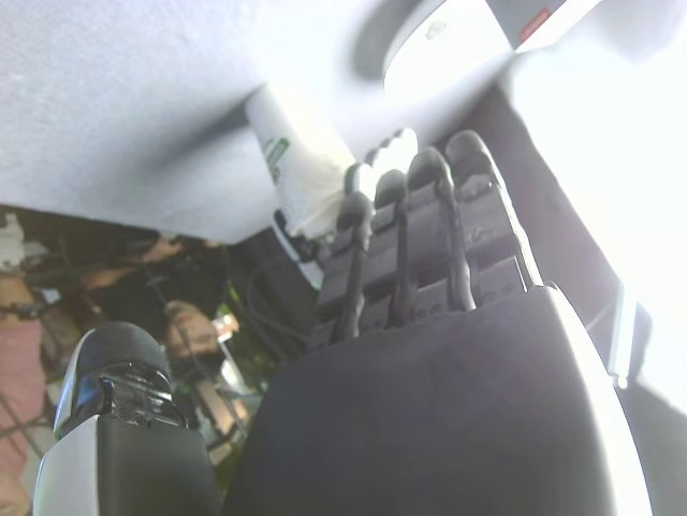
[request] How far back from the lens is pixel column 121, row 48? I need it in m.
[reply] Somewhere near 0.215 metres.
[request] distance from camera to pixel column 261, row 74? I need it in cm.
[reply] The camera is 31.1 centimetres from pixel column 261, row 74.
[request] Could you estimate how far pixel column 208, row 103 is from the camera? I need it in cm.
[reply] Roughly 31.3 centimetres from the viewpoint.
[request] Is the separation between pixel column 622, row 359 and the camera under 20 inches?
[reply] No
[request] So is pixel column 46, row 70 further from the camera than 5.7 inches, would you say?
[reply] Yes
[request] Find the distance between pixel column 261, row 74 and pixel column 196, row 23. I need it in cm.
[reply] Best guess: 8.7 centimetres.
